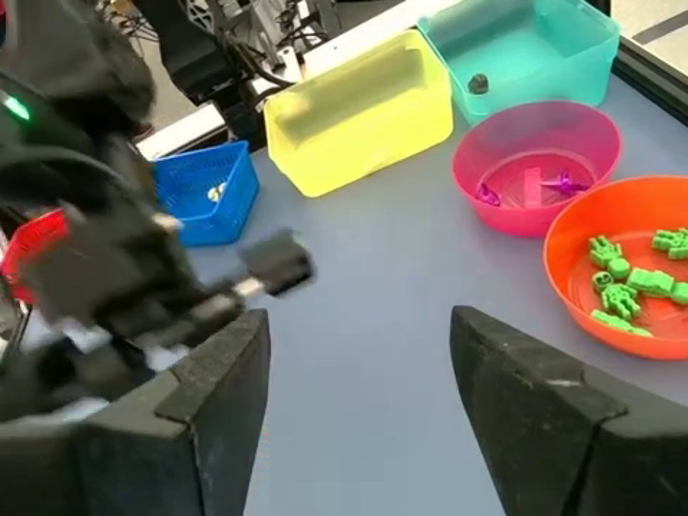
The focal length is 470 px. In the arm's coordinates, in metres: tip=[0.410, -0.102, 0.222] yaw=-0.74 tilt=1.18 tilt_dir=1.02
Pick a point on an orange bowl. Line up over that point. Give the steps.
Orange bowl: pixel (660, 273)
Going straight down, the gripper lands: below the picture
Gap right in the picture: about 0.136 m
Gap up in the picture: about 0.127 m
Picture right, in the arm's axes = (cos(yaw), sin(yaw)) = (cos(-0.74), sin(-0.74)) = (0.738, -0.674)
Picture up, in the arm's axes = (-sin(yaw), cos(yaw)) = (0.674, 0.738)
Move = gap right * picture right + gap up * picture up = 0.136 * (0.738, -0.674) + 0.127 * (0.674, 0.738) = (0.186, 0.002) m
New position = tip + move = (0.410, -0.102) + (0.186, 0.002) = (0.596, -0.100) m
Distance to move = sqrt(0.186^2 + 0.002^2) = 0.186 m
Already lined up (within 0.02 m)? 0.186 >= 0.02, so no
